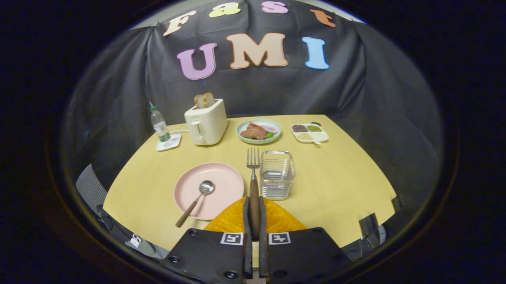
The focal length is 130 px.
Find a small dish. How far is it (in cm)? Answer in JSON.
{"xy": [261, 121], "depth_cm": 65.2}
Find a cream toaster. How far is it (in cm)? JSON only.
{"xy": [206, 119], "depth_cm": 44.7}
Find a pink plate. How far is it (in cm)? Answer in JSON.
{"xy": [218, 172], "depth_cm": 38.5}
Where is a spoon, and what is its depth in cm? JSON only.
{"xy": [206, 187], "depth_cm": 32.7}
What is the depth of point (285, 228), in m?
0.076
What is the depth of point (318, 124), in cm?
64.7
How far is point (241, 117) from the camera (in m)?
0.842
